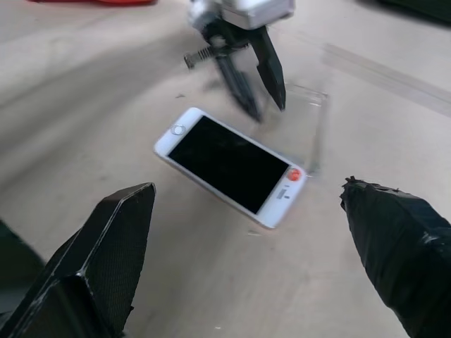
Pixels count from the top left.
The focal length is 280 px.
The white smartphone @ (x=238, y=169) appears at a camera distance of 233 mm.
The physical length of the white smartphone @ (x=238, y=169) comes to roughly 125 mm.
